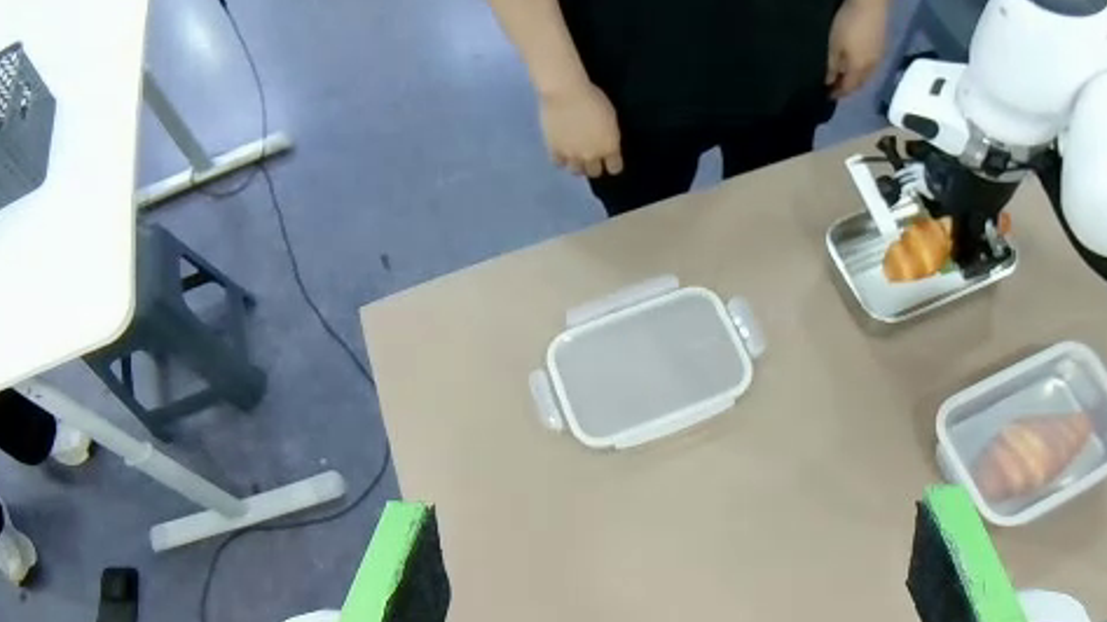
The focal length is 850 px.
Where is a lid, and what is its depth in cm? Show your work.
Location: (649, 370)
Opposite edges: (544, 403), (747, 324)
Size in pixels = sqrt((747 - 544)^2 + (403 - 324)^2) = 218 px
Actual size ≈ 21.6 cm
Distance from the camera = focal length * actual size / size in pixels = 850 * 21.6 / 218 = 84.2 cm
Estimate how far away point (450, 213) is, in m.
2.012
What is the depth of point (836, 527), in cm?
75.3
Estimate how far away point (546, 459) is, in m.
0.793
